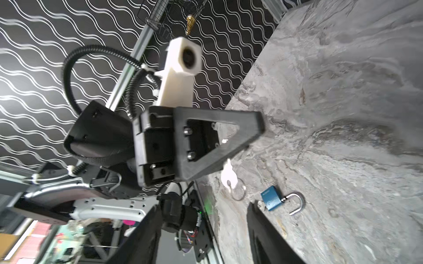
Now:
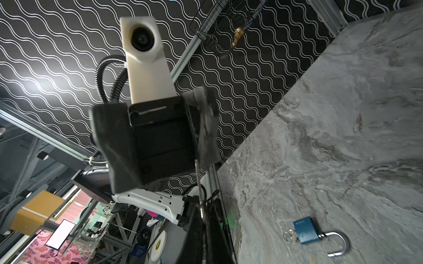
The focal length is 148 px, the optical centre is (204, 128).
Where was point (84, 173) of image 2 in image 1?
[27, 196]
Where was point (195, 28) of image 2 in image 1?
[145, 16]
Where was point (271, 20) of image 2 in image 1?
[222, 8]
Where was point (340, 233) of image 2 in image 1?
[297, 193]
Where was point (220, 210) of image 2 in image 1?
[197, 200]
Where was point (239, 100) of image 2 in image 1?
[202, 90]
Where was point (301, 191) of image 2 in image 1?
[265, 165]
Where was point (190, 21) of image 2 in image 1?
[137, 9]
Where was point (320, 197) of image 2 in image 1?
[279, 166]
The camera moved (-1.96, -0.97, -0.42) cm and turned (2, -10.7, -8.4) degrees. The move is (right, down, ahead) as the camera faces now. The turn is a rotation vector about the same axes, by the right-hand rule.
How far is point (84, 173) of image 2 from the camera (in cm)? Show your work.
Same point in image 1: (27, 196)
Lens distortion: small
With the camera's turn undone = (27, 196) rotated by (-2, 10.7, 8.4) degrees = (74, 169)
Disparity in x = 74 − 84 = -10 px
Pixels from centre = 74 − 204 = -130 px
Depth = (focal length × move right − pixels from centre × move ahead) / disparity = (148 × (-1.96) − (-130) × (-0.42)) / (-10) = (-290.08 − 54.6) / (-10) = -344.68 / (-10) = 34.5 cm
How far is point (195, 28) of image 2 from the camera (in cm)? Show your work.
Same point in image 1: (145, 16)
Lens distortion: small, but non-square pixels can throw off triangulation
Depth by eye ≈ 53.4 cm
